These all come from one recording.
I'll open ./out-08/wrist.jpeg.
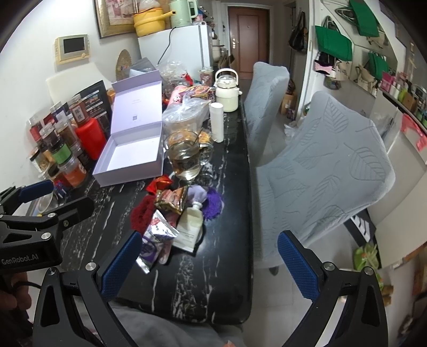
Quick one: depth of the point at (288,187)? 21.4 inches
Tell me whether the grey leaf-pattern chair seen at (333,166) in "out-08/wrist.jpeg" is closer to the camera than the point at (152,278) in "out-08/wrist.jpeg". no
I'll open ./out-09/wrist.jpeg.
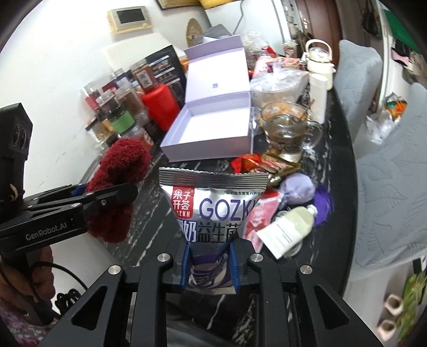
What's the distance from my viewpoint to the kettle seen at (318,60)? 13.4 inches
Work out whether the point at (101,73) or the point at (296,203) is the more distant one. the point at (101,73)
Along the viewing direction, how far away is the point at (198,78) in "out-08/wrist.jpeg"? 40.4 inches
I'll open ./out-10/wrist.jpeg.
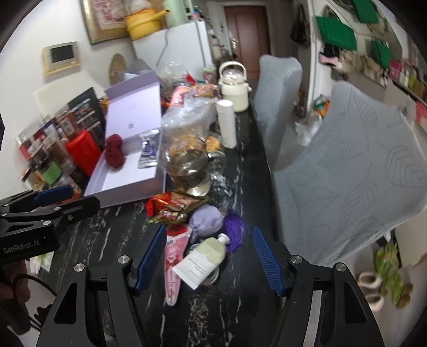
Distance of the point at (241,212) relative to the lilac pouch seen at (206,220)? 3.0 inches
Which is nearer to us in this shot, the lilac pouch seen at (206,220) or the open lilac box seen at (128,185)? the lilac pouch
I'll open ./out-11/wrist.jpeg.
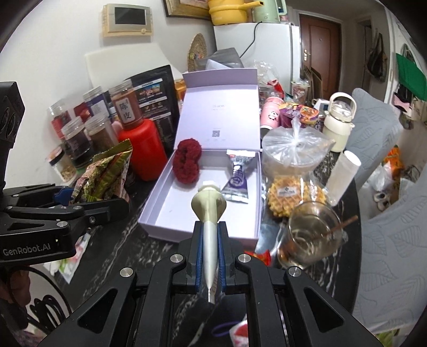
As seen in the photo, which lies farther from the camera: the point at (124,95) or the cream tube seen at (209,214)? the point at (124,95)
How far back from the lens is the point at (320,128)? 17.5 inches
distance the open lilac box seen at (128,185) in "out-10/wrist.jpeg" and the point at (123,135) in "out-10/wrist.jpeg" 9.4 inches
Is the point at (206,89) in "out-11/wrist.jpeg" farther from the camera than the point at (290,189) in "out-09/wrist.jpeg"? yes
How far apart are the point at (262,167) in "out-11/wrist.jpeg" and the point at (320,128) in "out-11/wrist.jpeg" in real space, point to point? 12.1 inches
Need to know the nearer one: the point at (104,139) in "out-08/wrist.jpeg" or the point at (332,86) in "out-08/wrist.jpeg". the point at (104,139) in "out-08/wrist.jpeg"
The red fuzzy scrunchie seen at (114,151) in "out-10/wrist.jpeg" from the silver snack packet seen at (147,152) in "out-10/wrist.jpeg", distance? 4.4 inches
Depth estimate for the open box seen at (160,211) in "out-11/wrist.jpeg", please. 14.2 inches
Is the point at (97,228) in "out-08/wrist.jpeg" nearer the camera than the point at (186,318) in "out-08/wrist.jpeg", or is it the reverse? the point at (186,318) in "out-08/wrist.jpeg"
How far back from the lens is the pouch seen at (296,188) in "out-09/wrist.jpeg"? 9.5 inches
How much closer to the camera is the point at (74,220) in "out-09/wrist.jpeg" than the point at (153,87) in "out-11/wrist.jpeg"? 11.8 inches
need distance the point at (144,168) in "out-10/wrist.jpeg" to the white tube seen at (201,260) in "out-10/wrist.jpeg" 12.5 inches
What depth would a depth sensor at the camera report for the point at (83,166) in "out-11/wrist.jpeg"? 10.2 inches
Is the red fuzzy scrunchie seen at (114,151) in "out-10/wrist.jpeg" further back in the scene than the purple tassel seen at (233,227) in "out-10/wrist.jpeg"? yes
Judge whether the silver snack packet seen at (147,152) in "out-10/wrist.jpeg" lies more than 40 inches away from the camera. no
